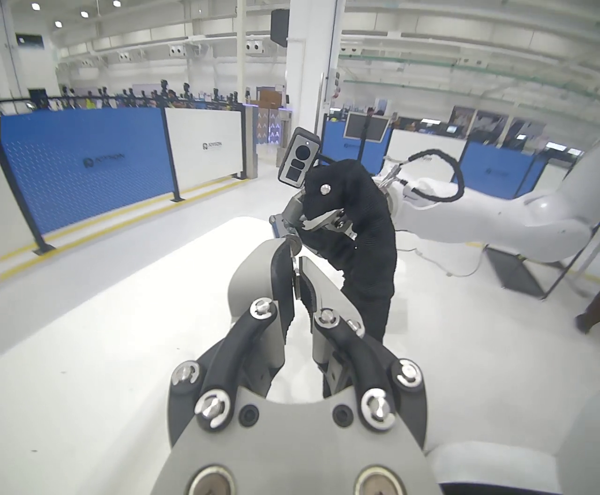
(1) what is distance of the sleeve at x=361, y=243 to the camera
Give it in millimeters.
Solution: 175 millimeters
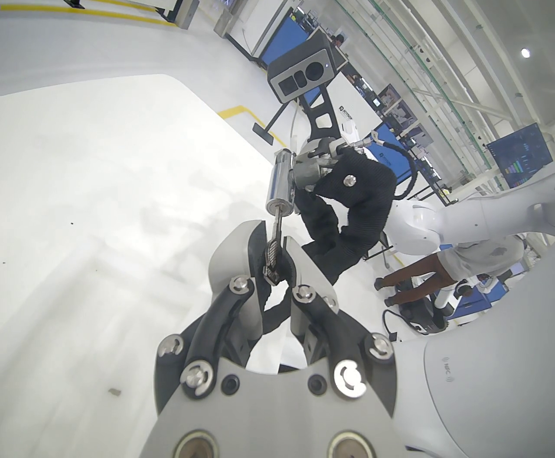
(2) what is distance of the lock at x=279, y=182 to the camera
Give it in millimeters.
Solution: 155 millimeters
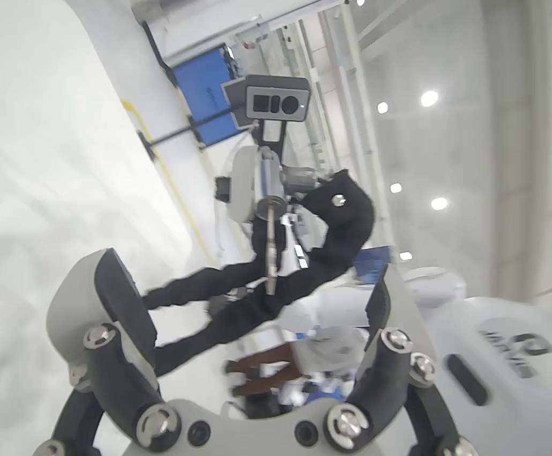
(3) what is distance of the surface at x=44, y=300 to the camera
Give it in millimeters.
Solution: 222 millimeters
